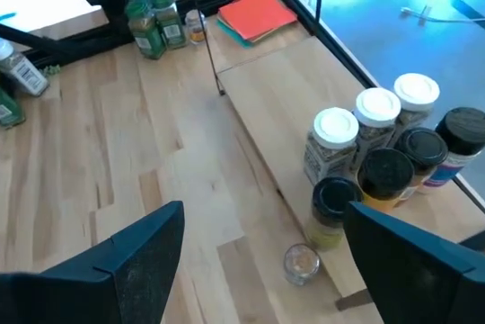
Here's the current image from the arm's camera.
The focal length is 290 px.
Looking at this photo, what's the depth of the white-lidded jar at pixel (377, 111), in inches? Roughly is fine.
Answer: 12 inches.
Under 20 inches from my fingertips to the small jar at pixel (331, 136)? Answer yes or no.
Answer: Yes.
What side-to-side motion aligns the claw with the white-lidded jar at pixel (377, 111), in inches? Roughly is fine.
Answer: Right: 5 inches.
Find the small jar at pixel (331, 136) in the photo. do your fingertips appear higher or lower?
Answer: Lower.
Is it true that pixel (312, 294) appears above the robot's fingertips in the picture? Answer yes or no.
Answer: No.
